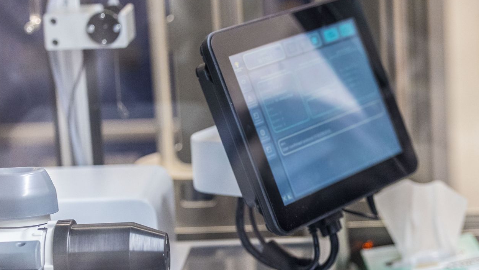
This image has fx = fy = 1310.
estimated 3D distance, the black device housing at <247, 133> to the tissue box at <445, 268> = 1.0 ft.
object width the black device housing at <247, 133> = 0.6 ft.
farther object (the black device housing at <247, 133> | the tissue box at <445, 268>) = The tissue box.
